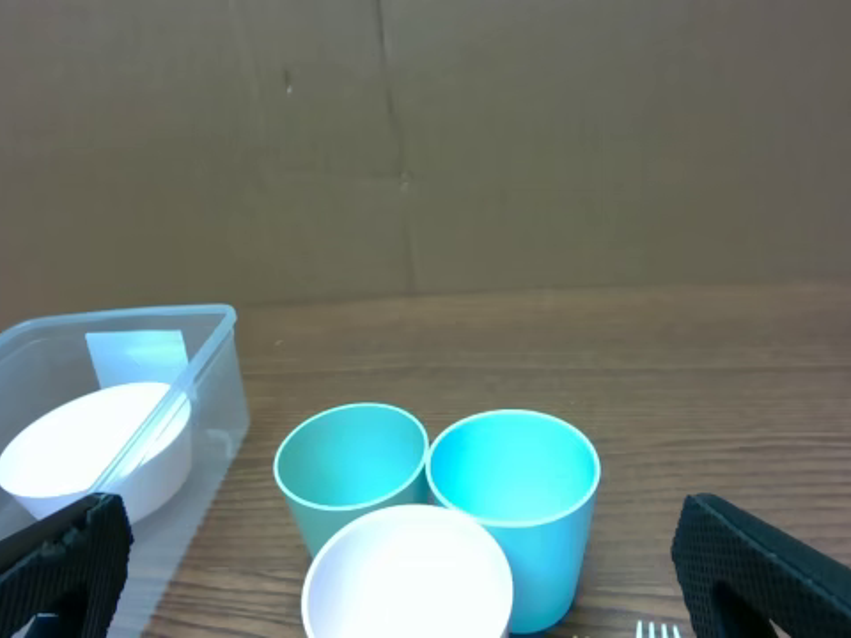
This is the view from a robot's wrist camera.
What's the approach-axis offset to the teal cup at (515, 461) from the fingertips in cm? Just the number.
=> 16.6
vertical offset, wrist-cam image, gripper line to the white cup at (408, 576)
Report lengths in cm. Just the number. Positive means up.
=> -11.3
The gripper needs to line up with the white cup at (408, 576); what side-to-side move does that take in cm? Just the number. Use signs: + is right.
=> 0.5
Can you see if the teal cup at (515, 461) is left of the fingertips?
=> Nope
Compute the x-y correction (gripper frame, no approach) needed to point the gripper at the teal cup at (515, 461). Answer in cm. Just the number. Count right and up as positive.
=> (6.1, -11.9)
